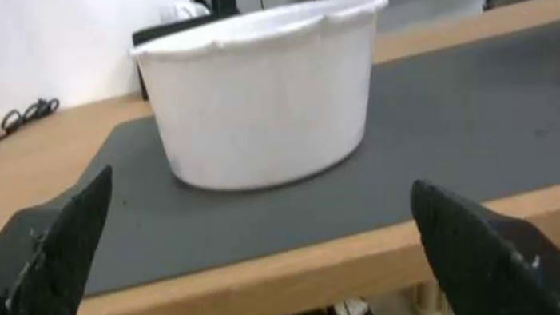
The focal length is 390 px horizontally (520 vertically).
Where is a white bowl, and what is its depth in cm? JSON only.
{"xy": [260, 93], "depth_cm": 28.4}
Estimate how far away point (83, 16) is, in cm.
81.6
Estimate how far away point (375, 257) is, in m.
0.24
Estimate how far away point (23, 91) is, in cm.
84.4
